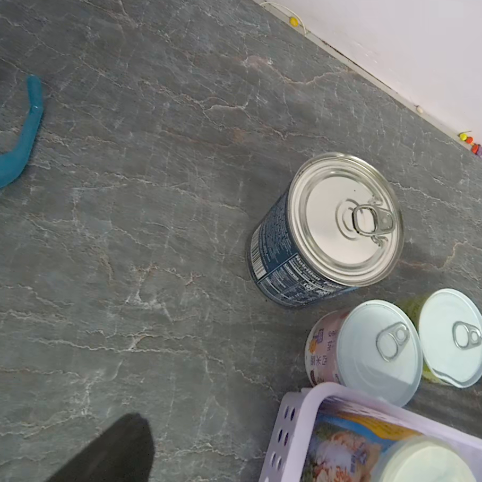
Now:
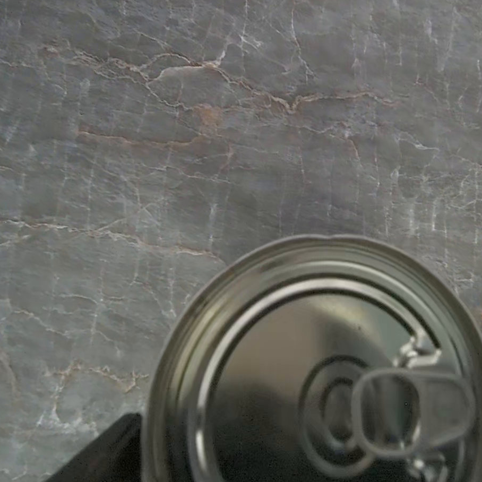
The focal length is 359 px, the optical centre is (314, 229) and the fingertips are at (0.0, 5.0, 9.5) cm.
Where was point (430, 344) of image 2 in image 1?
[379, 199]
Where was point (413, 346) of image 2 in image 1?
[373, 200]
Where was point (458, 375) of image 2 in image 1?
[389, 211]
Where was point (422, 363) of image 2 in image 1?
[377, 206]
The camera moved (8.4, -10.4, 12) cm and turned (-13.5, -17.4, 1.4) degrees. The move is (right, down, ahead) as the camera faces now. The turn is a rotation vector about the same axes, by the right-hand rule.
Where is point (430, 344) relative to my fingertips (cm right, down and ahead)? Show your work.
Same point in image 1: (379, 199)
Lens distortion: small
Corrected for the turn = (379, 199) rotated by (13.5, 17.4, -1.4) degrees = (508, 98)
Disparity in y = 98 - 344 = -246 px
Pixels from centre = 98 - 229 = -131 px
Depth = (focal length * move down - pixels from centre * move ahead) / disparity = (359 * (-10.4) - (-131) * 12) / (-246) = (-3733.6 - (-1572)) / (-246) = -2161.6 / (-246) = 8.8 cm
Right of the camera = (x - centre x) * depth / focal length = (430 - 314) * 8.8 / 359 = 2.8 cm
Down from the camera = (y - centre y) * depth / focal length = (344 - 229) * 8.8 / 359 = 2.8 cm
Offset = (right, down, depth) - fingertips = (2.8, 2.8, 8.8) - (0.0, 5.0, 9.5) = (2.8, -2.2, -0.7) cm
Is that point where the fingertips would close? no
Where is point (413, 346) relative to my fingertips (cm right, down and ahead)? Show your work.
Same point in image 1: (373, 200)
Lens distortion: small
Corrected for the turn = (373, 200) rotated by (13.5, 17.4, -1.4) degrees = (500, 99)
Disparity in y = 99 - 346 = -247 px
Pixels from centre = 99 - 229 = -130 px
Depth = (focal length * move down - pixels from centre * move ahead) / disparity = (359 * (-10.4) - (-130) * 12) / (-247) = (-3733.6 - (-1560)) / (-247) = -2173.6 / (-247) = 8.8 cm
Right of the camera: about 2.4 cm
Down from the camera: about 2.7 cm
Offset = (right, down, depth) - fingertips = (2.4, 2.7, 8.8) - (0.0, 5.0, 9.5) = (2.4, -2.3, -0.7) cm
Is that point where the fingertips would close? no
